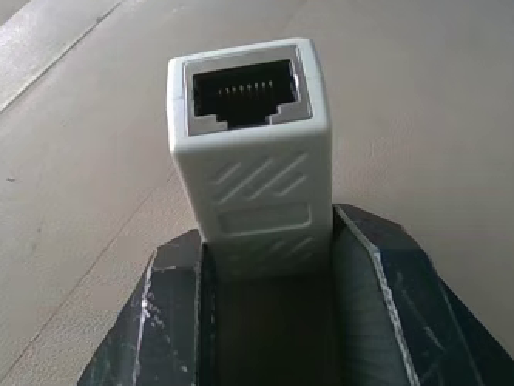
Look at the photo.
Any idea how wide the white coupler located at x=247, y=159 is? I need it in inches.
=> 0.8
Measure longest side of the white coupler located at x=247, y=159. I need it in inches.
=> 1.4
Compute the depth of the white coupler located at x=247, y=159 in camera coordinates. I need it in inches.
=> 3.1
